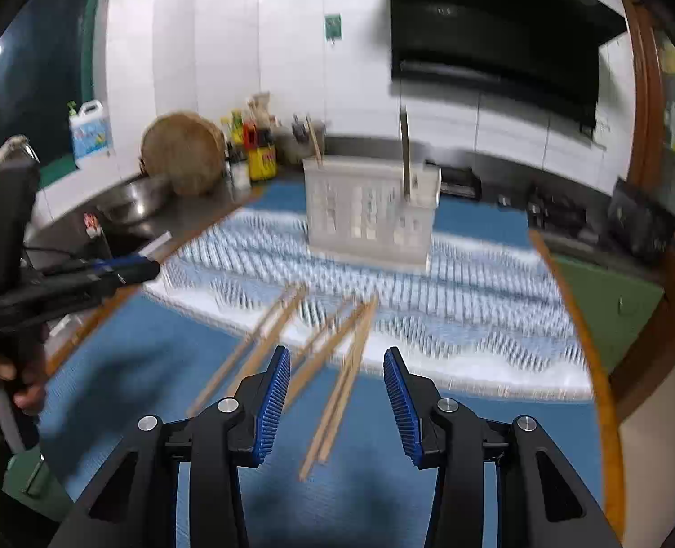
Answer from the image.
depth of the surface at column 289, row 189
Roughly 71.3 cm
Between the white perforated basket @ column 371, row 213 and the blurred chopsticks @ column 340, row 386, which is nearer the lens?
The blurred chopsticks
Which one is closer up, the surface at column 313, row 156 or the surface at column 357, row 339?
The surface at column 357, row 339
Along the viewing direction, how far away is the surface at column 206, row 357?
Roughly 28.0 cm
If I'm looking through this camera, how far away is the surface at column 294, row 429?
Roughly 21.6 cm
